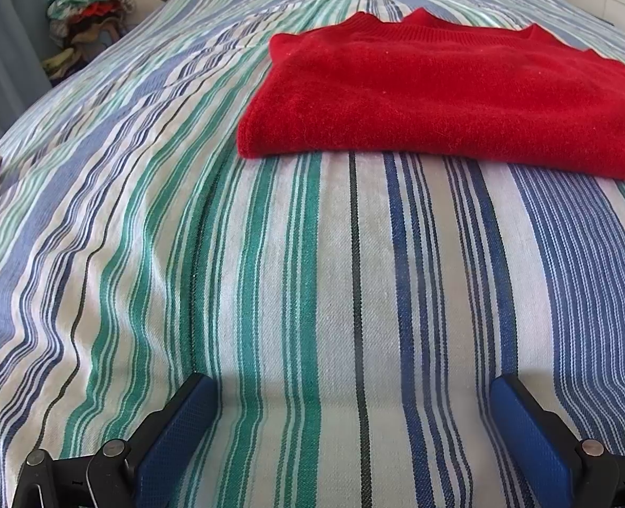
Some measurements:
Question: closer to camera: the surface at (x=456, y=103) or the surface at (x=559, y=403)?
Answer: the surface at (x=559, y=403)

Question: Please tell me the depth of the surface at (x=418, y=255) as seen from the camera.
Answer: about 0.101 m

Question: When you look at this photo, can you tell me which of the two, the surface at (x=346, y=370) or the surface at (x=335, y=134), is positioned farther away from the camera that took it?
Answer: the surface at (x=335, y=134)

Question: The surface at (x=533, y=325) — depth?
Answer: about 0.083 m

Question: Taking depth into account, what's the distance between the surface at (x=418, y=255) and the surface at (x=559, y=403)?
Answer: about 0.067 m

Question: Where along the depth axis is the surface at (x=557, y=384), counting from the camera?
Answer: about 0.074 m

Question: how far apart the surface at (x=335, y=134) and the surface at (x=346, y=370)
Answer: about 0.095 m

